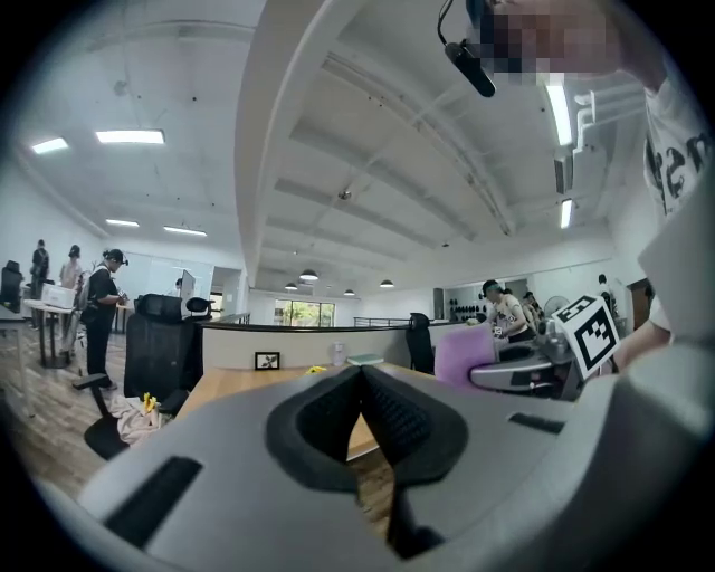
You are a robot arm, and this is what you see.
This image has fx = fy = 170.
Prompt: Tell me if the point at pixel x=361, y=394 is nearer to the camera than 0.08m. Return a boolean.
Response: false

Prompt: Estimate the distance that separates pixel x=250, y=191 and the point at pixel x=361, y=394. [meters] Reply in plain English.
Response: 1.81m

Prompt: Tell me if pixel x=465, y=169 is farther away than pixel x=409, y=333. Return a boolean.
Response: true

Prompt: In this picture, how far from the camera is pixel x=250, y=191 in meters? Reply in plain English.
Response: It's roughly 1.29m from the lens.

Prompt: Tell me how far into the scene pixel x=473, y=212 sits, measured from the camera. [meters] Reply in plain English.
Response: It's 3.52m away.

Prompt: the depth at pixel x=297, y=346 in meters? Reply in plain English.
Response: Pixel x=297, y=346 sits about 1.05m away.

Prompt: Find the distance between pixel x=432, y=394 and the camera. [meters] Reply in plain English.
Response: It's roughly 0.06m from the lens.

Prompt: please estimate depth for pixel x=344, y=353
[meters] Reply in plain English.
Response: 1.24m.

